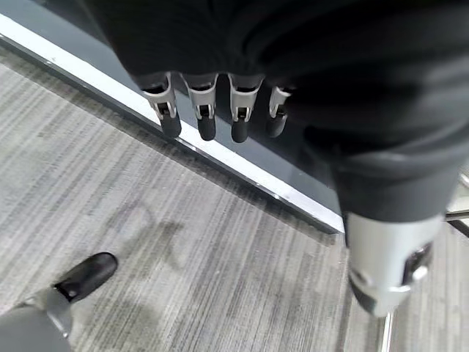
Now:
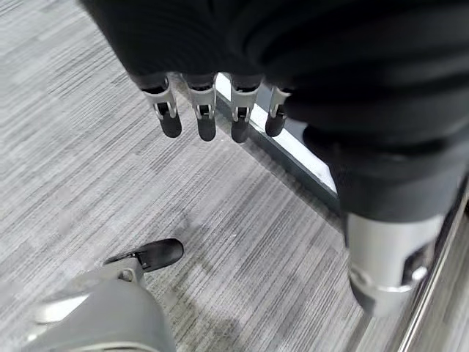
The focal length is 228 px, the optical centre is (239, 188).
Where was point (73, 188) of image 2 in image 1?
[21, 276]
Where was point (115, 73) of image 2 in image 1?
[37, 124]
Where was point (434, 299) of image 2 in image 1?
hidden
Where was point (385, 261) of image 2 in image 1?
on the gripper
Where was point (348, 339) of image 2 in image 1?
[339, 333]
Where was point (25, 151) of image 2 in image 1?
out of view
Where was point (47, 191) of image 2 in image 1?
out of view
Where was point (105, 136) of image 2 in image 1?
[44, 203]
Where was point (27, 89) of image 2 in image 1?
out of view
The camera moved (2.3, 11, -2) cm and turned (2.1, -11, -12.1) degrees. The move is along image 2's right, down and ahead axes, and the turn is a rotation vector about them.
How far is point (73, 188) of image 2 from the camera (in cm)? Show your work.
Match in image 1: (21, 276)
Lens distortion: small
Corrected for the turn = (21, 276) rotated by (-2.1, 11, 12.1) degrees = (79, 235)
Disparity in y = 235 - 188 = 47 px
Pixels from centre = 235 - 188 = 47 px
Depth = (focal length × move down - pixels from centre × move ahead) / disparity = (228 × 11 - 47 × (-2)) / 47 = (2508 - (-94)) / 47 = 2602 / 47 = 55.4 cm
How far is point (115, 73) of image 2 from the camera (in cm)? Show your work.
Match in image 1: (37, 124)
Lens distortion: small
Corrected for the turn = (37, 124) rotated by (-2.1, 11, 12.1) degrees = (120, 109)
Disparity in y = 109 - 73 = 36 px
Pixels from centre = 109 - 188 = -79 px
Depth = (focal length × move down - pixels from centre × move ahead) / disparity = (228 × 11 - (-79) × (-2)) / 36 = (2508 - 158) / 36 = 2350 / 36 = 65.3 cm
